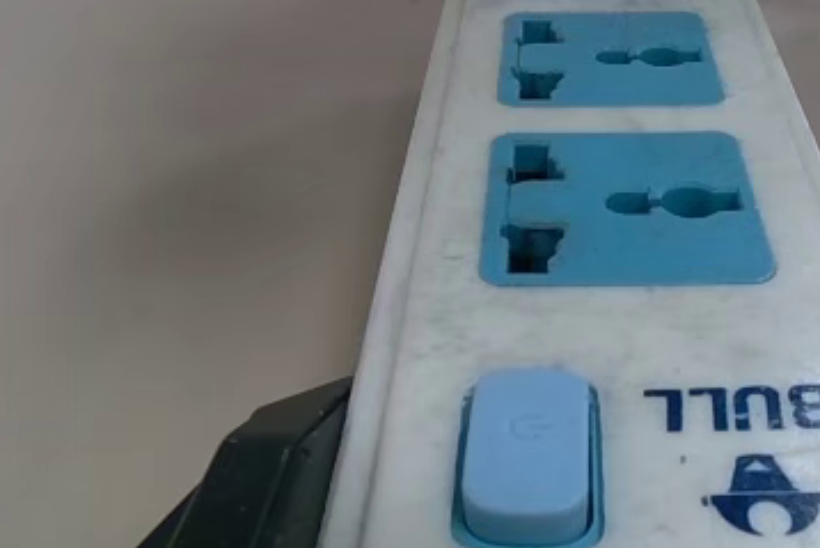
Edge to edge, the pale blue switch at (525, 448) spans 1.0 centimeters.
